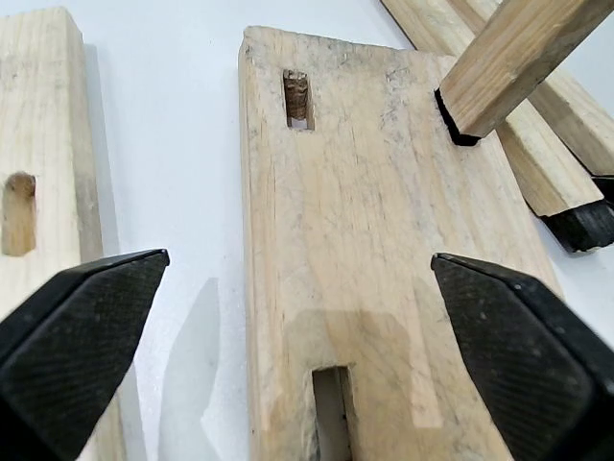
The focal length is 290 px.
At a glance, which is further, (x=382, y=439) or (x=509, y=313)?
(x=382, y=439)

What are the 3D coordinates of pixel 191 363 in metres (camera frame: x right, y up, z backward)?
(-0.047, -0.047, -0.116)

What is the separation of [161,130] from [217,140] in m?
0.028

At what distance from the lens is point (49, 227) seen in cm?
10.0

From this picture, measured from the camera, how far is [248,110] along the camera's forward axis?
132mm

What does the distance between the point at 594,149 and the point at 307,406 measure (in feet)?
0.827

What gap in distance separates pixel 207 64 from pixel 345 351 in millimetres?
177

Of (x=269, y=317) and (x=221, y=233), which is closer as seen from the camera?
(x=269, y=317)

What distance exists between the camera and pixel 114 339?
0.240 feet

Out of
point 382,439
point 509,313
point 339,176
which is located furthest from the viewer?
point 339,176

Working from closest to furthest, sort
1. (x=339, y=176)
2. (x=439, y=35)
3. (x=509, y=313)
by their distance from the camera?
1. (x=509, y=313)
2. (x=339, y=176)
3. (x=439, y=35)

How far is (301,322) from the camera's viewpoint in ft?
0.333

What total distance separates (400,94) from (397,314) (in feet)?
0.390

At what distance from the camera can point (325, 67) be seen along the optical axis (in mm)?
152

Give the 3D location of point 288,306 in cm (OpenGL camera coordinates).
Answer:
(-0.7, -2.1, -10.3)

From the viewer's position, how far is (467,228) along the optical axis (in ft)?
0.439

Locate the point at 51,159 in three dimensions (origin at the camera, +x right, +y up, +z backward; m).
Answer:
(-0.095, 0.032, -0.107)

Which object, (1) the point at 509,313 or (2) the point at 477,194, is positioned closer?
(1) the point at 509,313

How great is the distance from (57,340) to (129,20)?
200 millimetres

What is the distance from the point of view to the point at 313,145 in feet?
0.432

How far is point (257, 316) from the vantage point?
10.4 centimetres

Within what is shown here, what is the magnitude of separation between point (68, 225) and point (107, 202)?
0.035m

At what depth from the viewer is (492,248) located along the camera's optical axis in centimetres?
13.3
